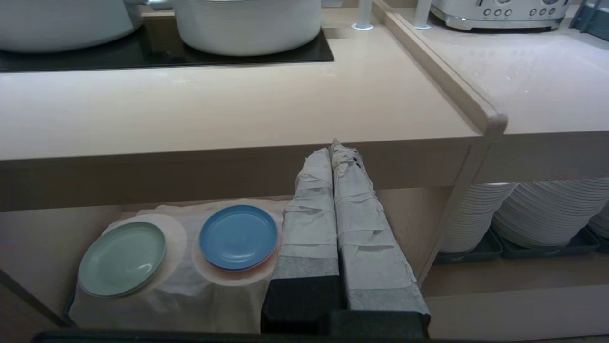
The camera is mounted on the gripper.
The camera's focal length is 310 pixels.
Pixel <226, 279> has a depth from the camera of 69 centimeters.
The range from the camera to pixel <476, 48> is 66 centimeters.
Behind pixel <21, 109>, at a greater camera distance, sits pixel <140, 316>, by 22 centimeters.
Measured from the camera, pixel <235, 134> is 41 centimeters away.
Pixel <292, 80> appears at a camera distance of 53 centimeters.
